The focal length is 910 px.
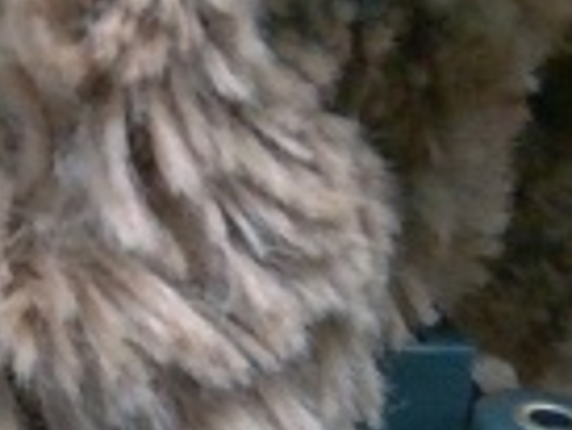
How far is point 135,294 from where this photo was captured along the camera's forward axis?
0.238ft

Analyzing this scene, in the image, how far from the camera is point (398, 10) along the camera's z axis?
0.079 meters

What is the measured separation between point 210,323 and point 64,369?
1.2cm

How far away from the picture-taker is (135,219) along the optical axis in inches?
2.84

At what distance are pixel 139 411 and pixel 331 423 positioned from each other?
0.017 meters

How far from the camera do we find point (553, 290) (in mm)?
104

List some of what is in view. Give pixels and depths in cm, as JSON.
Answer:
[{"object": "plush", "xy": [77, 98], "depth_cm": 7.0}]

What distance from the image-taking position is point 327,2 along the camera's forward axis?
7.7 cm

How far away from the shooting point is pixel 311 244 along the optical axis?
76 mm

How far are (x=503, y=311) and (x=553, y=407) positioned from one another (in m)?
0.023

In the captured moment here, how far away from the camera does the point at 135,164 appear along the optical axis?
0.239 feet

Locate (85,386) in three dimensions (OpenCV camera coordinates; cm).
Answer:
(-1.6, 1.4, 7.2)

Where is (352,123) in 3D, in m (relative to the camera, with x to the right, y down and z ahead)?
(0.005, -0.008, 0.078)

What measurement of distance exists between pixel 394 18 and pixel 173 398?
0.036 meters

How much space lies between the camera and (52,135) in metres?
0.072
